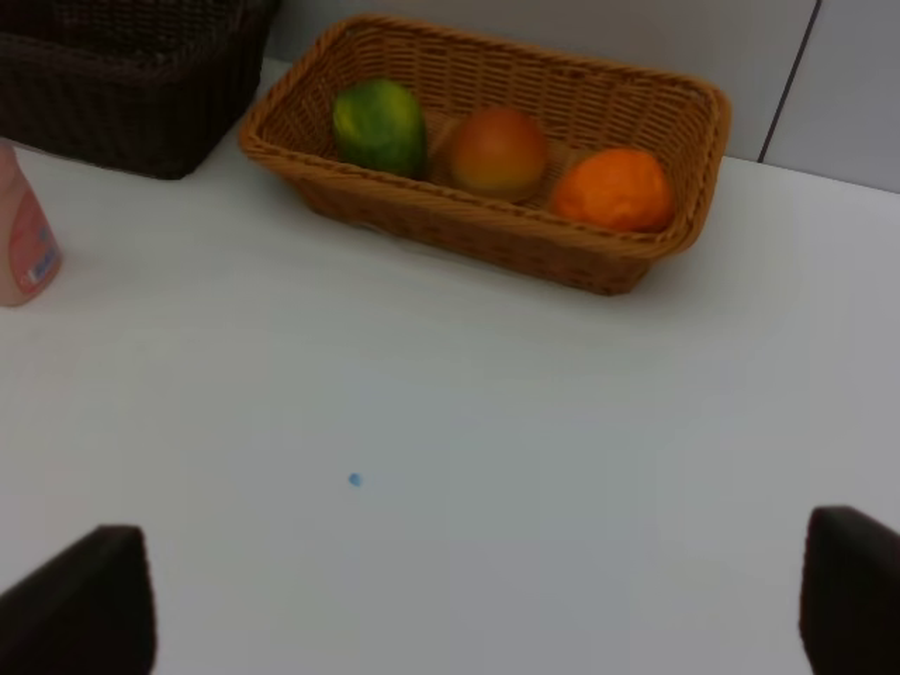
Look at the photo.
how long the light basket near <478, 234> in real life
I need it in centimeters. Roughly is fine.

28 cm

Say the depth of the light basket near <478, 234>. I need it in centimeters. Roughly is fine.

52 cm

